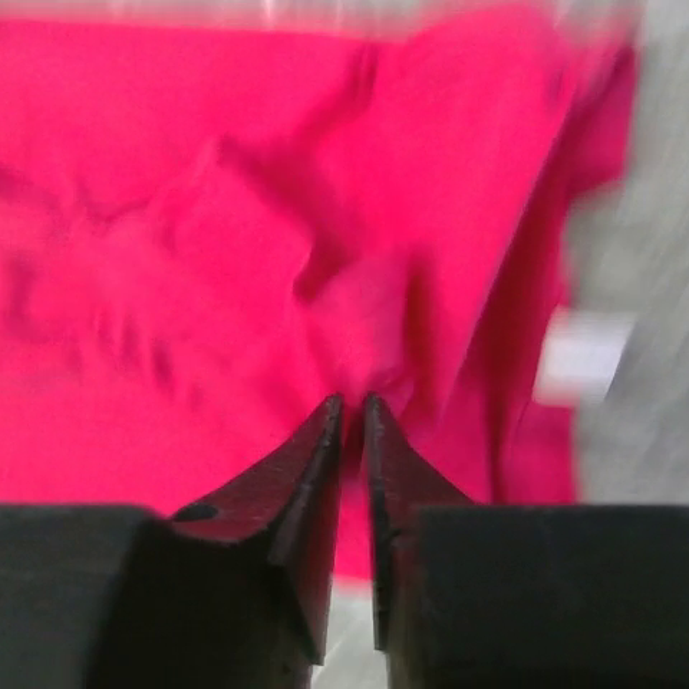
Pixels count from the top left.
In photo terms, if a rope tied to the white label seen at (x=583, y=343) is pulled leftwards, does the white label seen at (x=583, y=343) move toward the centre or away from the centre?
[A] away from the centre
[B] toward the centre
B
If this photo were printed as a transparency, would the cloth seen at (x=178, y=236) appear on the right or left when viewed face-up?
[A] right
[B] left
B
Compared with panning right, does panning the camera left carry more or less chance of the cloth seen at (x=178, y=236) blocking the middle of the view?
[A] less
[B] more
B
